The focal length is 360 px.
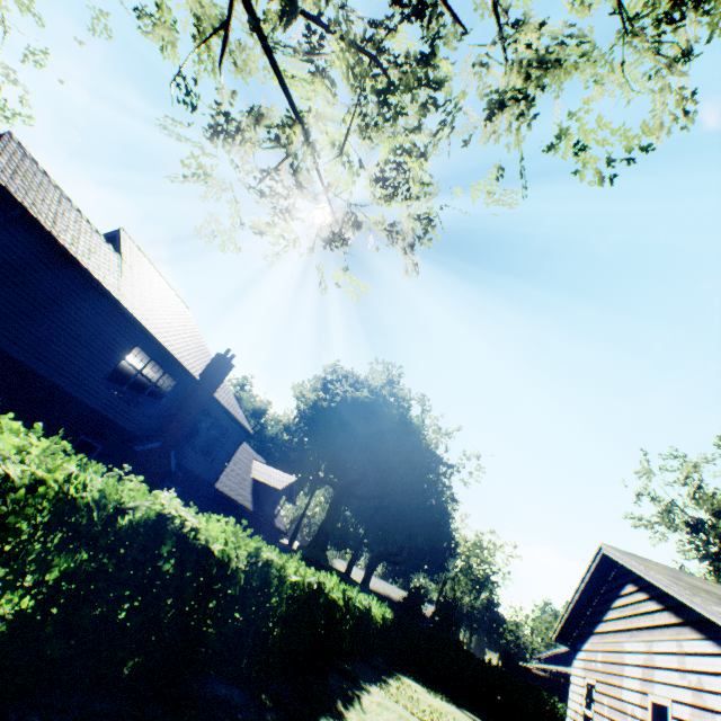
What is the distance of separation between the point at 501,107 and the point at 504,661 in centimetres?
8044

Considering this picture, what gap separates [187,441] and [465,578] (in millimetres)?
74907

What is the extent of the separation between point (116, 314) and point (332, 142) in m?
11.9

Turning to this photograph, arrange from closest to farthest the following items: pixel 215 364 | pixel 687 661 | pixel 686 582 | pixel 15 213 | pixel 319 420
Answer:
pixel 687 661 < pixel 686 582 < pixel 15 213 < pixel 215 364 < pixel 319 420

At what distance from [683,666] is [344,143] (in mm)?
10700

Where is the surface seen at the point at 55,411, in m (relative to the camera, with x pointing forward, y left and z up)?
(12.50, 10.57, -1.78)

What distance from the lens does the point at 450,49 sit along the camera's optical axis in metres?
5.07

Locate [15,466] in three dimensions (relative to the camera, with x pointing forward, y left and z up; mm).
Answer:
(3480, 3334, -1028)

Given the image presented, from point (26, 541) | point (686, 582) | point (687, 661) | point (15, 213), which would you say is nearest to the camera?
point (26, 541)

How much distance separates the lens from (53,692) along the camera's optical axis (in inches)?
175

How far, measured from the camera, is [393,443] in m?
51.5

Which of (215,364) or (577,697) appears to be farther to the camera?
(215,364)

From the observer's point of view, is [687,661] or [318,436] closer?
[687,661]

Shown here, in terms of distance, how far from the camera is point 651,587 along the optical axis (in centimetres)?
820

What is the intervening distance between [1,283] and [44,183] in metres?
4.29

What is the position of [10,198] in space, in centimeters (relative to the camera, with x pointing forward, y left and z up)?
(1010, 980, 453)

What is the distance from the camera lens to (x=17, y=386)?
11.4 m

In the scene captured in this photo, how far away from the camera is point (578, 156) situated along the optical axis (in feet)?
13.7

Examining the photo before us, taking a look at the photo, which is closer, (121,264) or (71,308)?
(71,308)

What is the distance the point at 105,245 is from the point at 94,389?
19.7 ft

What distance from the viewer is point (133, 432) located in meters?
15.2

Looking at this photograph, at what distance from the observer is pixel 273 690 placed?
28.6ft

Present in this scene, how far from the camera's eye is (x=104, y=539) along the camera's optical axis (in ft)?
15.3
